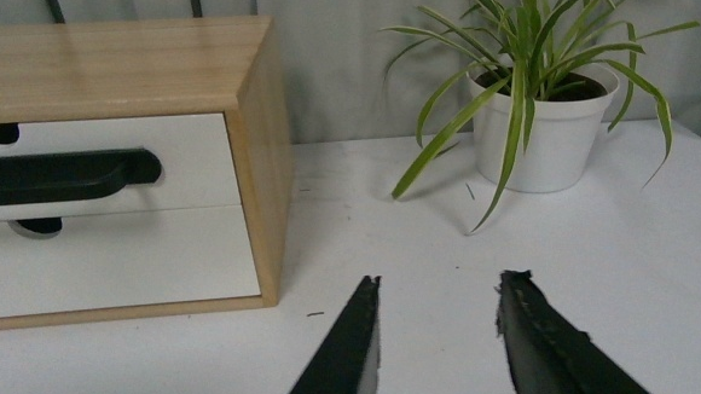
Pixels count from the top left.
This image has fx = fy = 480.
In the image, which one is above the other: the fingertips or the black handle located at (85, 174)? the black handle located at (85, 174)
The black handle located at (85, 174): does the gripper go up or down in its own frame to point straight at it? down
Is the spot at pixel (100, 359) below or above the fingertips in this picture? below
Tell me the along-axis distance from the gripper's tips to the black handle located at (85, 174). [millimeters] 211 millimeters
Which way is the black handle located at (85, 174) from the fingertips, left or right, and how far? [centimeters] 21 centimeters left
